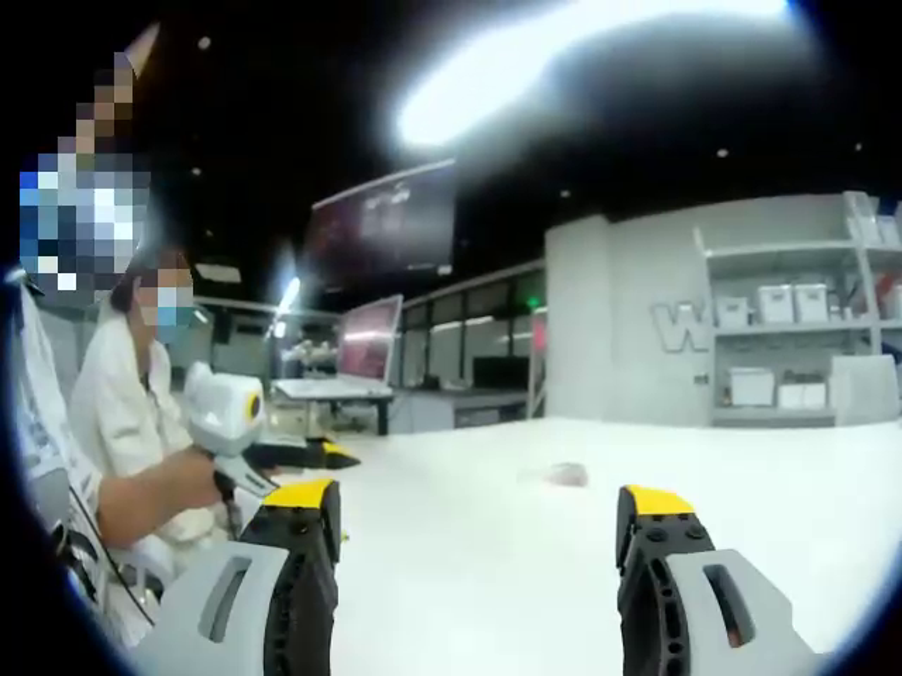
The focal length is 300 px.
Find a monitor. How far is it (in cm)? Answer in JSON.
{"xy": [368, 327], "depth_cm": 83.2}
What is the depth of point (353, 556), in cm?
23.2
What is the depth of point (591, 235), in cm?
287.1
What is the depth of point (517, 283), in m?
3.924
